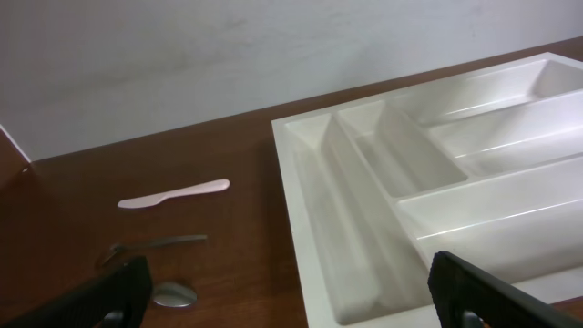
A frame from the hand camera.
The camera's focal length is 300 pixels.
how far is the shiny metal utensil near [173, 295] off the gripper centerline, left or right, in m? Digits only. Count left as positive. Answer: 0.113
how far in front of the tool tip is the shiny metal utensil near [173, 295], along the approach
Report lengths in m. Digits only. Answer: 0.126
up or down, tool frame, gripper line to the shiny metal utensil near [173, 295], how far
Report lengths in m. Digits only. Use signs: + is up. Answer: -0.164
